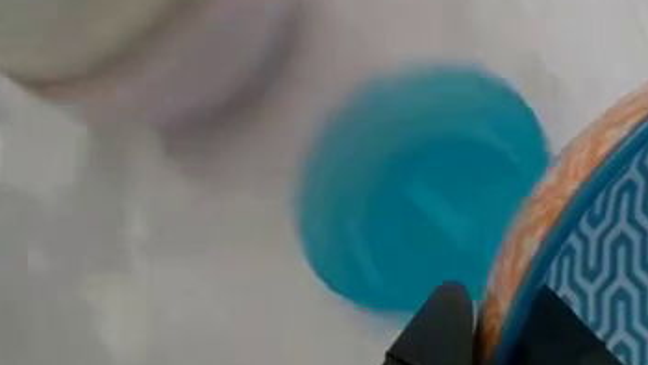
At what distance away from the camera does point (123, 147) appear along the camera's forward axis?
0.44 metres

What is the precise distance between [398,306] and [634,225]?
18.5cm

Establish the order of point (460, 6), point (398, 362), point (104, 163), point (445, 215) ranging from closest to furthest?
point (398, 362), point (445, 215), point (460, 6), point (104, 163)

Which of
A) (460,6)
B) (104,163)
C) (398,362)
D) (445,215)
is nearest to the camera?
(398,362)

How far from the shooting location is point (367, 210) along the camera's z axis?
0.32m

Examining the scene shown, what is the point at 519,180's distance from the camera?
0.946 feet

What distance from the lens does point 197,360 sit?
13.52 inches

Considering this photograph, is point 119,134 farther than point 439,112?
Yes

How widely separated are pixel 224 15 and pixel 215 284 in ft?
0.50

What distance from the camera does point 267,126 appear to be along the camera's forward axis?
387 mm

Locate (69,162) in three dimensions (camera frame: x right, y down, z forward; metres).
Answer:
(-0.183, -0.014, 0.456)

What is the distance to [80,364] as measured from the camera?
0.38 meters

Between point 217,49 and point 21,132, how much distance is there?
22.3cm

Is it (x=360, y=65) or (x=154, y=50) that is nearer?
(x=154, y=50)

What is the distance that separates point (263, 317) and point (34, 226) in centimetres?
20.9

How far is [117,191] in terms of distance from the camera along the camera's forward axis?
1.387ft

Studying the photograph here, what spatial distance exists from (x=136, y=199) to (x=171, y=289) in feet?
0.25

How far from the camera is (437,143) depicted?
31.6cm

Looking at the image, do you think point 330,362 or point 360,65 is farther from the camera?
point 360,65

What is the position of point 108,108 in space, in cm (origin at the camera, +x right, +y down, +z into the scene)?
(-11.5, -3.9, 33.7)

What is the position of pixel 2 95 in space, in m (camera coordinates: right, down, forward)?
(-0.263, -0.071, 0.524)

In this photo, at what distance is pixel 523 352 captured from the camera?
0.07 meters

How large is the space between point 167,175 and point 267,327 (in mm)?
135
